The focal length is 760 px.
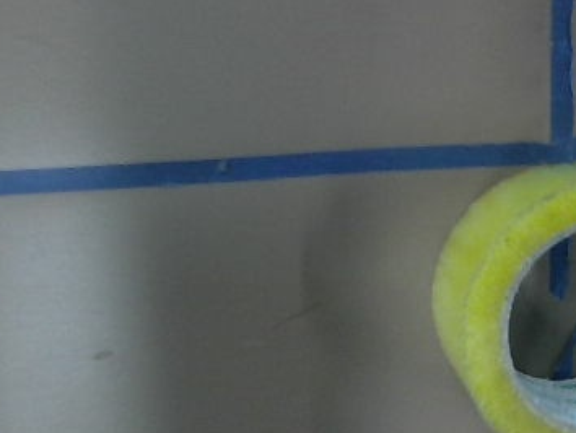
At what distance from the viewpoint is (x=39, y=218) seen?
29.0 centimetres

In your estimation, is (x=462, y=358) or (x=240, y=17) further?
(x=240, y=17)

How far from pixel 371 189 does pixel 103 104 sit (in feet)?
0.340

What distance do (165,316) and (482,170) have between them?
134mm

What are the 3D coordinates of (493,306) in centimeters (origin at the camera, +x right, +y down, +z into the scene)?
(6.7, 3.0, 24.5)

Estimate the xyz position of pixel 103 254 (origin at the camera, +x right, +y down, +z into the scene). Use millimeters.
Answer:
(-69, 14, 292)

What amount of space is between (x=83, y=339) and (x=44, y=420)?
36 mm

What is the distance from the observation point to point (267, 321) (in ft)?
0.975

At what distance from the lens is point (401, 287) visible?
0.295 metres

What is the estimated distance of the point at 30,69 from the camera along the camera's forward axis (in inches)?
11.03

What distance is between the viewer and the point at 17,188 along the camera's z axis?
28.8 cm

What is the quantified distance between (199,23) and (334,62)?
0.167 feet

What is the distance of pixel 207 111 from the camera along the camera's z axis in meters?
0.283

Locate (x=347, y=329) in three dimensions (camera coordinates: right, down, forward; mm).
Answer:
(23, 44, 298)

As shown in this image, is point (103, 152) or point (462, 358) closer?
point (462, 358)

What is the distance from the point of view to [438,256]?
293mm

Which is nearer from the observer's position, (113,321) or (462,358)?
(462,358)

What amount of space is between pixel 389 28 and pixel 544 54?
6.0cm

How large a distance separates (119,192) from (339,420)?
0.404 ft

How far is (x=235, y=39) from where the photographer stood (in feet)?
0.913

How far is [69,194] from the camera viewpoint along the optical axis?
28.9 cm
